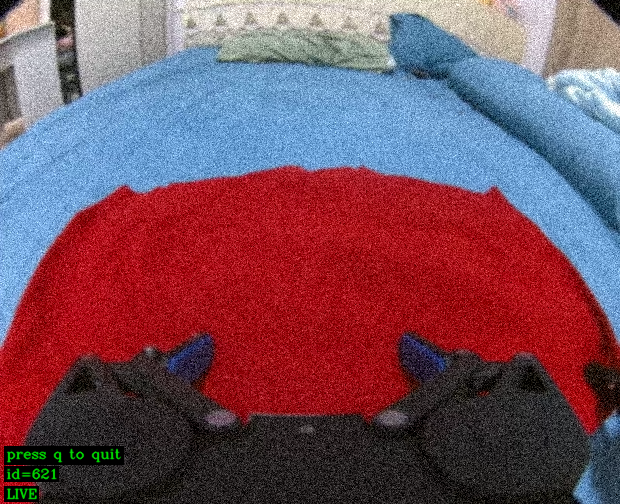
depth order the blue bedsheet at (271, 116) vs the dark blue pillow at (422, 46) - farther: The dark blue pillow.
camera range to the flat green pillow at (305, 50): 840 millimetres.
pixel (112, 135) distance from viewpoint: 330 millimetres.
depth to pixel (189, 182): 241 millimetres.
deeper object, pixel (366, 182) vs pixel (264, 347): Pixel (366, 182).
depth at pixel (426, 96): 666 millimetres.
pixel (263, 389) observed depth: 126 millimetres.
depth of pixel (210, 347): 132 millimetres.
